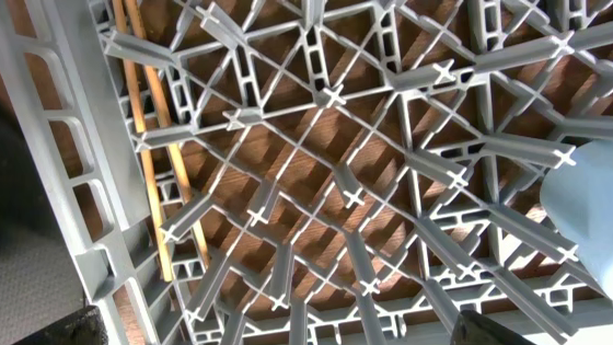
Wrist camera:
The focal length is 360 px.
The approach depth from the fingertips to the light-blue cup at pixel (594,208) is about 10.4 centimeters.
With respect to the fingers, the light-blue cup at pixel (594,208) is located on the right.
